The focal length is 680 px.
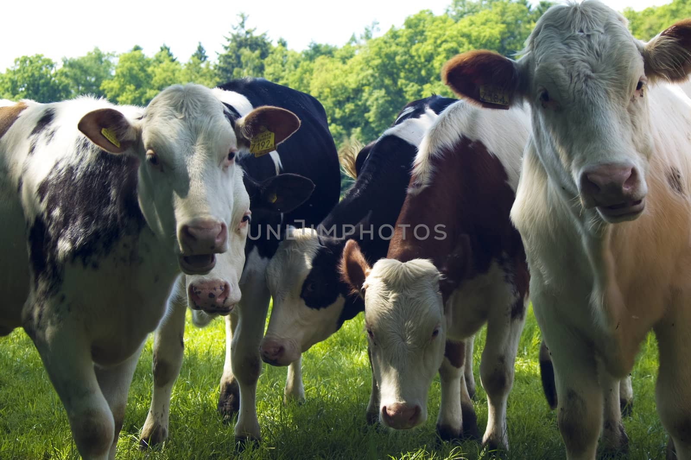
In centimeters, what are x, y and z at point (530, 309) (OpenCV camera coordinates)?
(242, 104, 886)

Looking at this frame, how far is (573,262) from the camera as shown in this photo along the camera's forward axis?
10.1 ft

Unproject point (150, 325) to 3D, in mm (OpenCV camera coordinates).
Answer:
(-976, 479, 3387)

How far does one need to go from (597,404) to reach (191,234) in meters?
2.03

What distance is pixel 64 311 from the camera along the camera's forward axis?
3119 millimetres

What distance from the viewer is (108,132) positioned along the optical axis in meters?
3.05

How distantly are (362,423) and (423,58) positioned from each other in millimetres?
49272

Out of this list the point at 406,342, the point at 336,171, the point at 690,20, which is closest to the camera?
the point at 690,20

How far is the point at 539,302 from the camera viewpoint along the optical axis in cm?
329

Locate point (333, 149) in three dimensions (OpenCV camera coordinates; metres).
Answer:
(-0.12, -0.76, 6.35)

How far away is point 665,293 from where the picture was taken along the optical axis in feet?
9.42

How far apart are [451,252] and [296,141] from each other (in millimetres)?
2044

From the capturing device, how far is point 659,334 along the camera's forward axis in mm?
2947

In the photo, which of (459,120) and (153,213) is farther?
(459,120)

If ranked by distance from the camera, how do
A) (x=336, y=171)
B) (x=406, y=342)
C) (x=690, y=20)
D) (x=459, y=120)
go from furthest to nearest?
(x=336, y=171)
(x=459, y=120)
(x=406, y=342)
(x=690, y=20)

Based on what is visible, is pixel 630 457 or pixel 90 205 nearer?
pixel 90 205

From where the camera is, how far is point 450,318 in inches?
162

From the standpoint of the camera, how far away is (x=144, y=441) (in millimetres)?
4395

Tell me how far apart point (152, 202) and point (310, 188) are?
59.7 inches

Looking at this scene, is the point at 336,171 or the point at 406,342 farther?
the point at 336,171

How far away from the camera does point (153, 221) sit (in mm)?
3098

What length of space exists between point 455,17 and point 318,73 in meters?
15.2

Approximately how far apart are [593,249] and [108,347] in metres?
2.31
